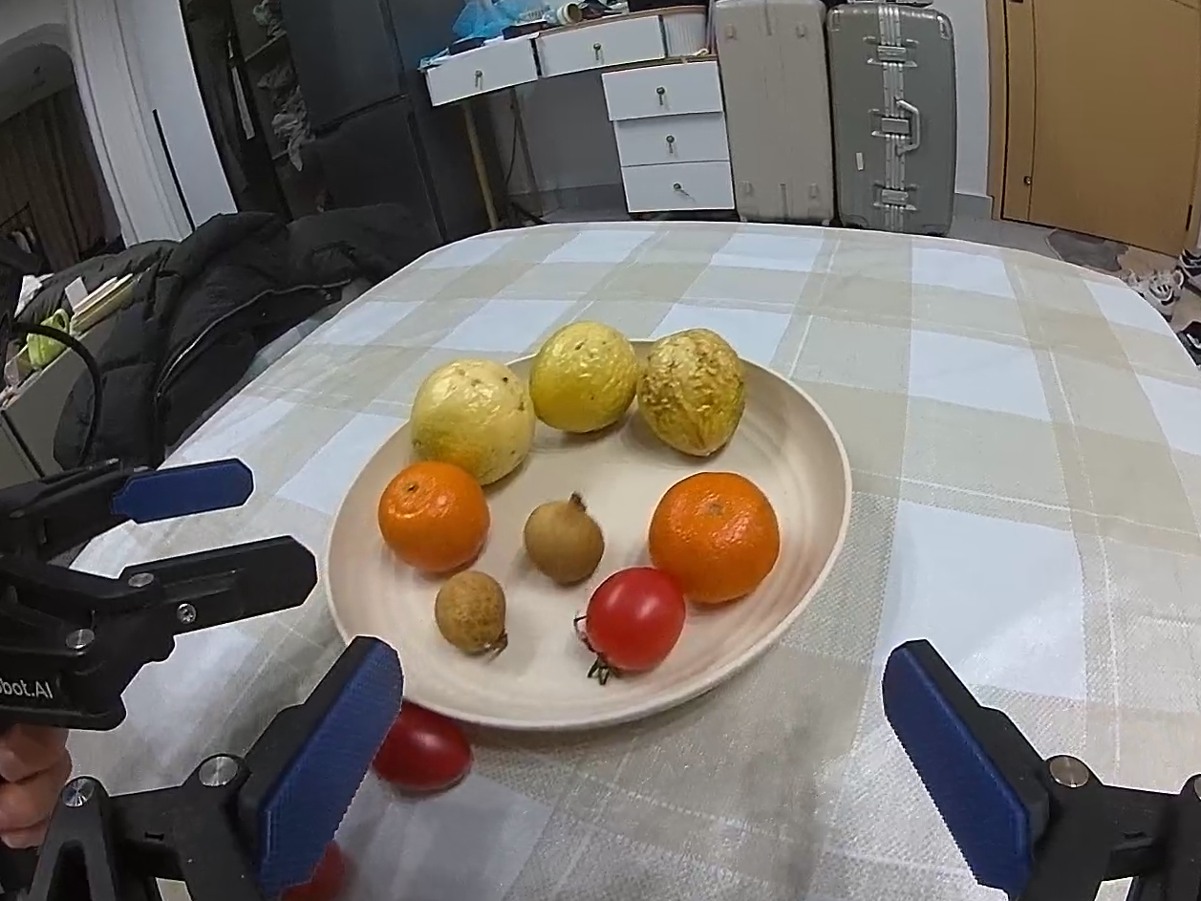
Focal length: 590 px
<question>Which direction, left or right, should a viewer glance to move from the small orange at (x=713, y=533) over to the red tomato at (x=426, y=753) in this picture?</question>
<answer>left</answer>
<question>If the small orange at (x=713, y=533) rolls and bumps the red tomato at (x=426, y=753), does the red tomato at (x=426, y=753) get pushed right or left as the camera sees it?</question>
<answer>left</answer>
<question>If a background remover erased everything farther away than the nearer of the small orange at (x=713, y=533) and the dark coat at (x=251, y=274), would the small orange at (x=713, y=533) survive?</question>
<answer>yes</answer>
